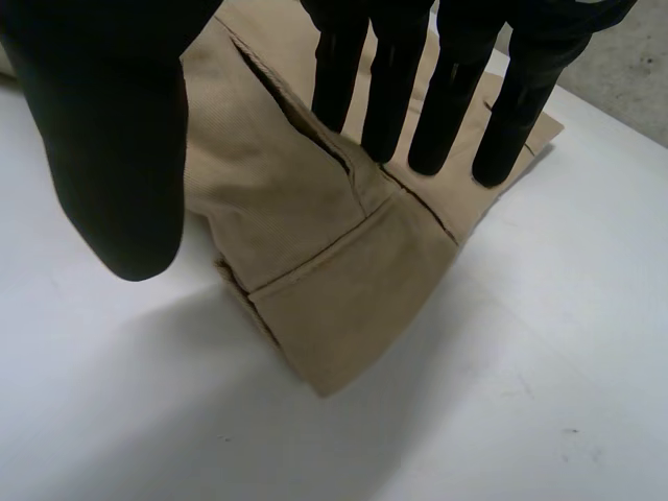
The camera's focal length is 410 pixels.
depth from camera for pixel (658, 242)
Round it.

12 in

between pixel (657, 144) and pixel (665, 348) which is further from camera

pixel (657, 144)

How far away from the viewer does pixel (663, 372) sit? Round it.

8 in

